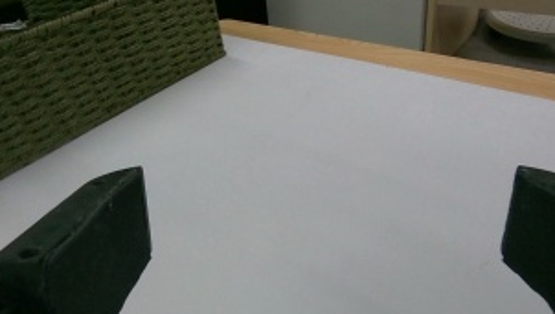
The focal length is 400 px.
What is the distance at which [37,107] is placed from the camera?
410 millimetres

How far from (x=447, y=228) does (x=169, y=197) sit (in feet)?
0.734

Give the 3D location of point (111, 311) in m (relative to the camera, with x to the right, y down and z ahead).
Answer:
(-0.033, 0.030, 0.079)

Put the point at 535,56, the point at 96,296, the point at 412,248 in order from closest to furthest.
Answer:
the point at 96,296
the point at 412,248
the point at 535,56

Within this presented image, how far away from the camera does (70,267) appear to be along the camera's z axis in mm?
67

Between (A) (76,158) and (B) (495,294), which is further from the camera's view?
(A) (76,158)

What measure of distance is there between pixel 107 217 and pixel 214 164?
298 millimetres

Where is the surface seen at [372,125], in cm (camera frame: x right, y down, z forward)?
(9.2, -3.0, 38.5)

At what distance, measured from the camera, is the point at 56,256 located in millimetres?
64

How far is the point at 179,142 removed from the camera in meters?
0.414

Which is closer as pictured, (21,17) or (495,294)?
(495,294)

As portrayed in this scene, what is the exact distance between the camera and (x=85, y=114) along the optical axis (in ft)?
1.471

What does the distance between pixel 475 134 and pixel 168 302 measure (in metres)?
0.287

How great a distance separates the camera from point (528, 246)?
87 mm

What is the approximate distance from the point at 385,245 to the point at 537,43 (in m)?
1.869

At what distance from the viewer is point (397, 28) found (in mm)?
1518

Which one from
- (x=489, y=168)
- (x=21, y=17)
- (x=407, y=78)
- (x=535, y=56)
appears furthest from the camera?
(x=535, y=56)

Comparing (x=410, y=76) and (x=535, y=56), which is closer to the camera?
(x=410, y=76)

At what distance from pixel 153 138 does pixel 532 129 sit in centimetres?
36.5

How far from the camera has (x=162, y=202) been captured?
34.3 centimetres

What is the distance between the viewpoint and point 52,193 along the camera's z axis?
0.377 m

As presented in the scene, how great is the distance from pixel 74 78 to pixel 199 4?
182 millimetres

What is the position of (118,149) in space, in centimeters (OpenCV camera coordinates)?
(-16.4, -0.8, 41.9)
